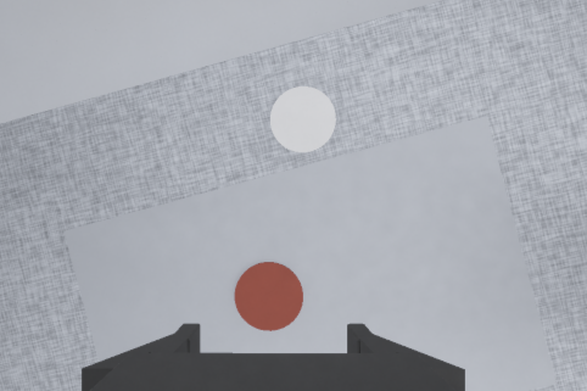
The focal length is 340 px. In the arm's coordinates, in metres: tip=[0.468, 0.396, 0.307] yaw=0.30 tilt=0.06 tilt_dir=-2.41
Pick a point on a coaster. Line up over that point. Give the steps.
Coaster: at (268, 296)
Spot straight below the gripper: (285, 253)
Offset right in the image ~ -0.022 m
Offset up in the image ~ -0.056 m
Image right, in the arm's axes = (cos(yaw), sin(yaw)) = (cos(0.30), sin(0.30)) = (0.955, 0.296)
Image up, in the arm's axes = (-sin(yaw), cos(yaw)) = (-0.296, 0.955)
Move = offset right * image right + offset up * image up = -0.022 * (0.955, 0.296) + (-0.056) * (-0.296, 0.955) = (-0.004, -0.060) m
New position = tip + move = (0.468, 0.396) + (-0.004, -0.060) = (0.464, 0.336) m
Length of the move = sqrt((-0.004)**2 + (-0.060)**2) = 0.060 m
Lined up to begin with (within 0.02 m)? 0.060 >= 0.02, so no
